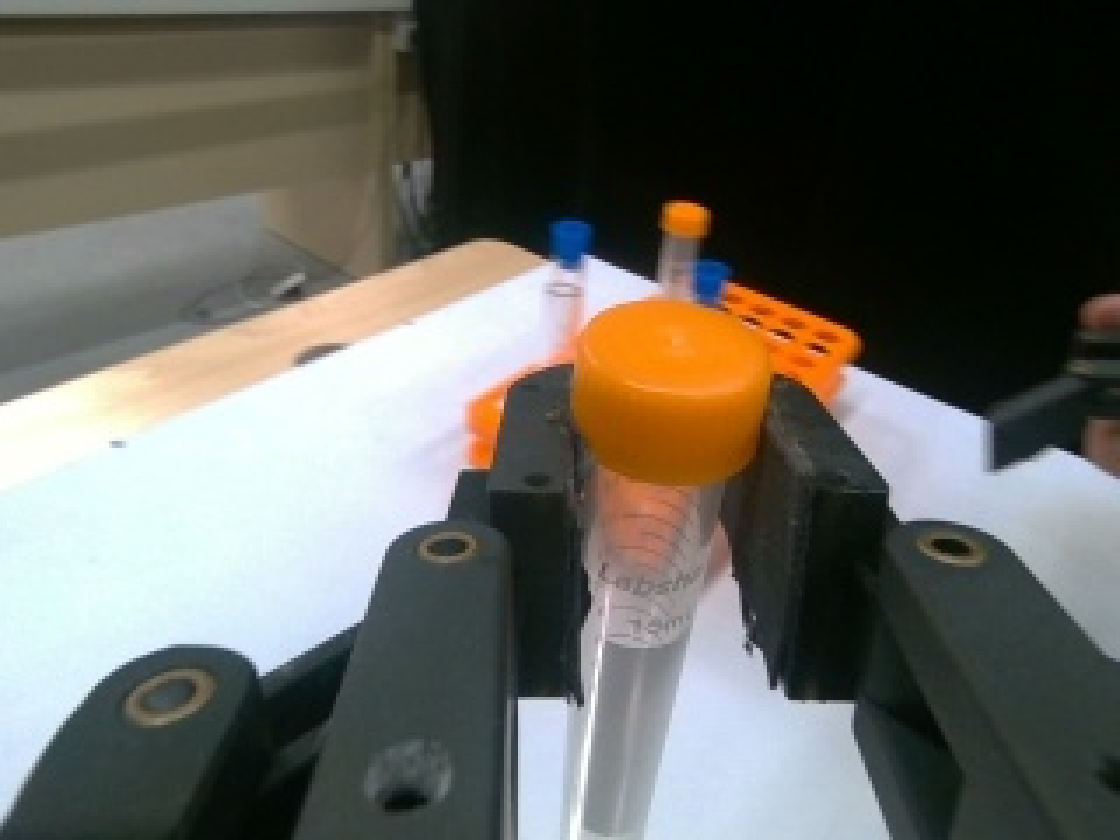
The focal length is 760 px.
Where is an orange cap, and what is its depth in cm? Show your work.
Pixel: (670, 362)
Edges: (576, 379), (763, 406)
Size in pixels = sqrt((763 - 576)**2 + (406 - 379)**2) = 189 px
Actual size ~ 2.2 cm
Distance from the camera = focal length * actual size / size in pixels = 760 * 2.2 / 189 = 8.8 cm
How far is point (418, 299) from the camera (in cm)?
59.9
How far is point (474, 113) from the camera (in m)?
1.410
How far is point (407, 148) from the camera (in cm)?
175.7
